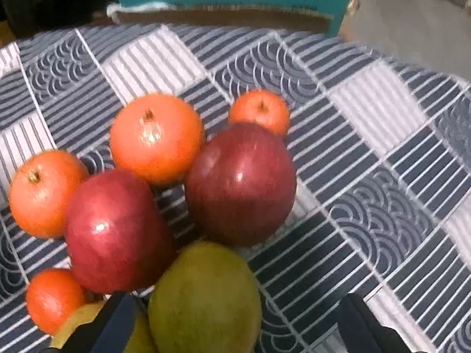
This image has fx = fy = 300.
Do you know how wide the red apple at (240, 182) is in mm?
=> 65 mm, roughly.
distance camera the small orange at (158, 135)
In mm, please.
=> The depth is 180 mm.
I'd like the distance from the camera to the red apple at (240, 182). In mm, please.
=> Roughly 163 mm.
